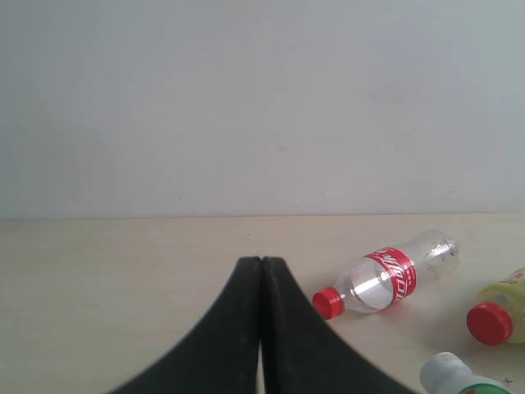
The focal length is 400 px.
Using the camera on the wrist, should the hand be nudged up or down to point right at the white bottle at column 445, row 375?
Down.

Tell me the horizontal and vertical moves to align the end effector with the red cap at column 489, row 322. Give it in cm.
23.2 centimeters right; 21.1 centimeters down.

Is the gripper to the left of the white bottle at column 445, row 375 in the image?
Yes.

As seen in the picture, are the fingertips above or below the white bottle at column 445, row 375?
Above.

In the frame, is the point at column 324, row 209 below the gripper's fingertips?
No.

